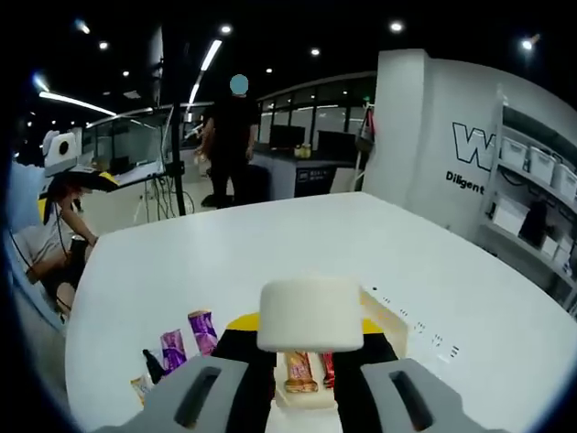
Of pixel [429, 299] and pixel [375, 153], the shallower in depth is pixel [429, 299].
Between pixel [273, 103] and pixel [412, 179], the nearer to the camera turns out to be pixel [412, 179].
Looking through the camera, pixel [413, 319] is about 0.25 m away.
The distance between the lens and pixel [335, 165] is 2.31 m.
